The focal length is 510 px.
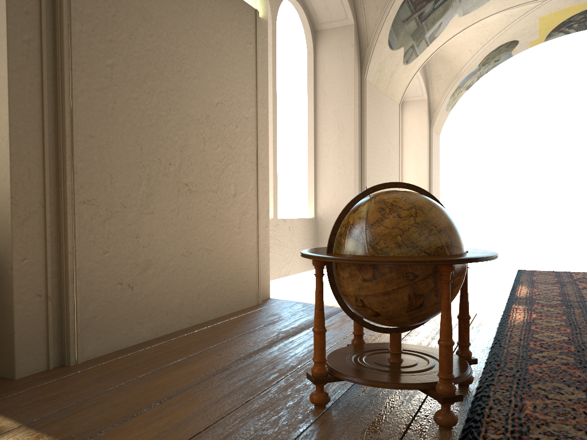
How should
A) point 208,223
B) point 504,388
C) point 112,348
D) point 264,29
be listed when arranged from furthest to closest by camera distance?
point 264,29 > point 208,223 > point 112,348 > point 504,388

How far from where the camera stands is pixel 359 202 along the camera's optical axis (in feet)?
10.9

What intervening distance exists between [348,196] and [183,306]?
6125 millimetres

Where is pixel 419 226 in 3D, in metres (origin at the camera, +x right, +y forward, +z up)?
(0.75, 3.02, 0.02)

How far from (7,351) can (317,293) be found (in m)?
2.46

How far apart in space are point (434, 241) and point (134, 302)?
302cm

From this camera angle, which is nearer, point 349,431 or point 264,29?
point 349,431

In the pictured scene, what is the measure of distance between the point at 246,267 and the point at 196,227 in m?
1.21

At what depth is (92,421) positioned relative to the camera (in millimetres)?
3038

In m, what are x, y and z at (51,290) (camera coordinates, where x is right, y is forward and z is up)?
(-1.94, 4.08, -0.49)

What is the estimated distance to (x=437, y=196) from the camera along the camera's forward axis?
19.2 meters

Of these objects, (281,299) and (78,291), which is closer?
(78,291)

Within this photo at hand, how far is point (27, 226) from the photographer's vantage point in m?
3.90

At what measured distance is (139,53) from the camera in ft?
15.9

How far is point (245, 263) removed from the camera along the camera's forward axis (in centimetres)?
664

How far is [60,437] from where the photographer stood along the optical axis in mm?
2814

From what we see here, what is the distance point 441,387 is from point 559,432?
666mm

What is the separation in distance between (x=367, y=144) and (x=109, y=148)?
7.67 meters

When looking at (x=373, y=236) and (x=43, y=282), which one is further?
(x=43, y=282)

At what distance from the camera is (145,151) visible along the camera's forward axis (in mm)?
4938

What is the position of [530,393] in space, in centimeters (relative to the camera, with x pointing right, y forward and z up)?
(159, 340, -109)

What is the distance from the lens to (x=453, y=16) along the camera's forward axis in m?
12.9

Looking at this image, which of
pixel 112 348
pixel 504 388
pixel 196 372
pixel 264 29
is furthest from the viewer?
pixel 264 29
